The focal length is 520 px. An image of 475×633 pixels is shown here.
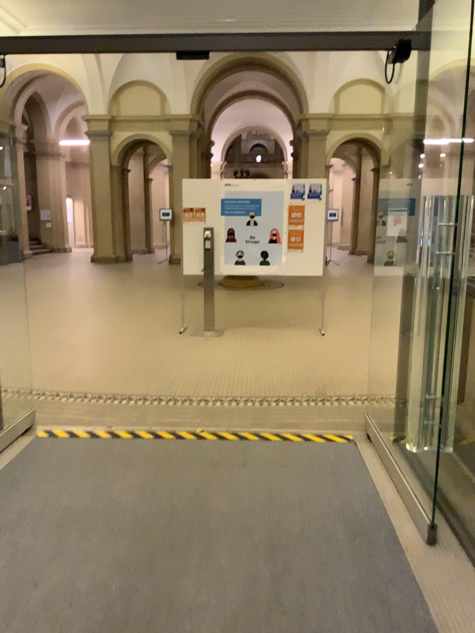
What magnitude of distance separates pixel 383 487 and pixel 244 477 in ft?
2.50

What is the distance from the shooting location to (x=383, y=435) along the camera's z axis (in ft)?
11.6

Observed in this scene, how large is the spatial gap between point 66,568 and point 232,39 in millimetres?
2867

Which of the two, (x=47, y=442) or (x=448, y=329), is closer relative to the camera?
(x=448, y=329)

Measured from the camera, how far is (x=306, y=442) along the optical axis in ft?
11.3

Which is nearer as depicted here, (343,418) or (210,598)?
(210,598)

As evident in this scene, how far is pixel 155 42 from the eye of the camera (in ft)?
10.1

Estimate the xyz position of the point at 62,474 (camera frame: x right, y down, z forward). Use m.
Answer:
(-1.00, 0.94, 2.99)

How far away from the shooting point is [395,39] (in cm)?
304

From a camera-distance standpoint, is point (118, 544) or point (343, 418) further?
point (343, 418)

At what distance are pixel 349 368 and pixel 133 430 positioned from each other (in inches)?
88.8

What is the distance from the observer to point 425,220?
219cm

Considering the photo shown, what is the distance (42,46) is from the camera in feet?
10.2

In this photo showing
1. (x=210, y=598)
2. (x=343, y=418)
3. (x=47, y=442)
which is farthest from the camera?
(x=343, y=418)

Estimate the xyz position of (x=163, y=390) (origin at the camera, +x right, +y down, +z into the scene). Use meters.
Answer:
(-0.63, 0.69, 4.48)

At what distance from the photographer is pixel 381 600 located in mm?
1989

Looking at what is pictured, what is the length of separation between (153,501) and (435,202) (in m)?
1.98

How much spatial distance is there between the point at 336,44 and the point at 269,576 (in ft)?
9.23

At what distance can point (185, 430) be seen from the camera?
12.0 ft

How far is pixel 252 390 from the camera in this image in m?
4.48

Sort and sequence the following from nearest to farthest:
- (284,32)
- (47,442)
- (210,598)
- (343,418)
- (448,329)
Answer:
1. (210,598)
2. (448,329)
3. (284,32)
4. (47,442)
5. (343,418)

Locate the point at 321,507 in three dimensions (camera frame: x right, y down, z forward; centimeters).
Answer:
(43, 100, 266)

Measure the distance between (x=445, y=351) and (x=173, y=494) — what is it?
1564 mm
